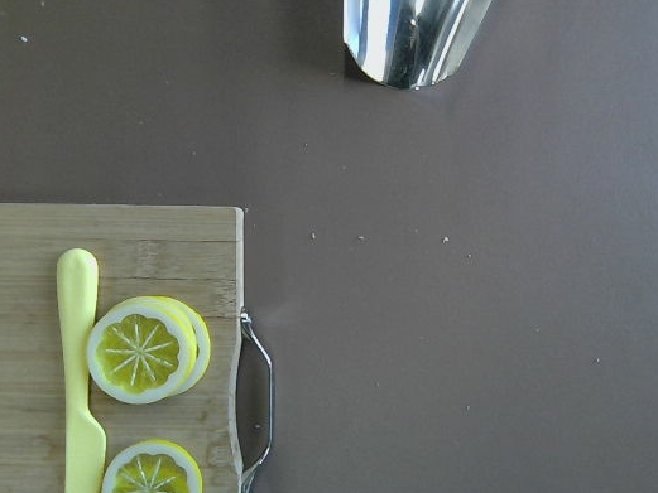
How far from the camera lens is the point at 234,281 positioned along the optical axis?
34.3 centimetres

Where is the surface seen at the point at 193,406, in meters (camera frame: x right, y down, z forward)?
(-0.080, 0.095, 0.347)

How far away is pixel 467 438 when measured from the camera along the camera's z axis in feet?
1.176

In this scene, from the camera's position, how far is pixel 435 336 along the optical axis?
1.171 ft

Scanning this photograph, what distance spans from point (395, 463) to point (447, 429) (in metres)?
0.039

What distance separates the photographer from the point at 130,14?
356 mm

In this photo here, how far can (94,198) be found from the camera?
360 millimetres

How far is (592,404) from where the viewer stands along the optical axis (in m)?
0.355

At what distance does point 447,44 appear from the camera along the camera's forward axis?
0.333 metres

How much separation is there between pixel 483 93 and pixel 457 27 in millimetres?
43

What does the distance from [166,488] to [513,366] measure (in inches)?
8.67

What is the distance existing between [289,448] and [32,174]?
228mm

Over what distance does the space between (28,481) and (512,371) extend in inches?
11.75

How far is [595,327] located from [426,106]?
0.564ft

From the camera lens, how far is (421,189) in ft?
1.161

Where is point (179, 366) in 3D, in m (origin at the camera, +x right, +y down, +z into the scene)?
(-0.084, 0.068, 0.332)

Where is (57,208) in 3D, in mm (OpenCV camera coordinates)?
(-156, -22, 345)

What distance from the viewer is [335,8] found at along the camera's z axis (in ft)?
1.155
